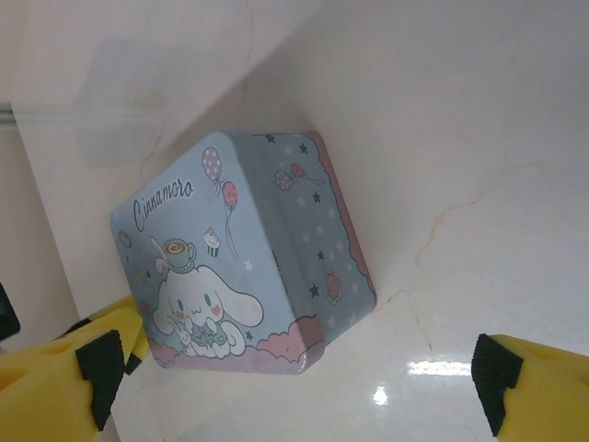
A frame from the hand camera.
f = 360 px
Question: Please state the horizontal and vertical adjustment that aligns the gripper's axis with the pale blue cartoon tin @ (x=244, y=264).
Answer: 27 millimeters to the left, 30 millimeters down.

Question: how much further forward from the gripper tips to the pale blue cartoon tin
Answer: 85 millimeters.

